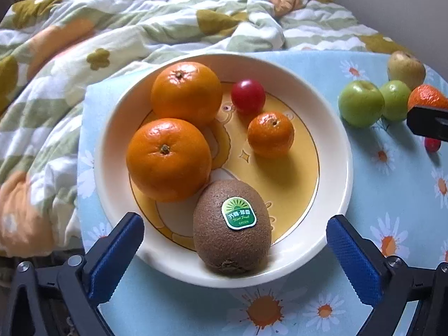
(1) For this image, determine the depth of the bowl located at (x=338, y=134).
Solution: about 17.0 centimetres
(2) For this image, determine the depth of the kiwi located at (x=232, y=226).
Solution: about 11.2 centimetres
(3) For this image, determine the depth of the red tomato located at (x=248, y=95).
Solution: about 18.2 centimetres
(4) For my lab report, what is the width of the kiwi located at (x=232, y=226)?
Solution: about 4.6 centimetres
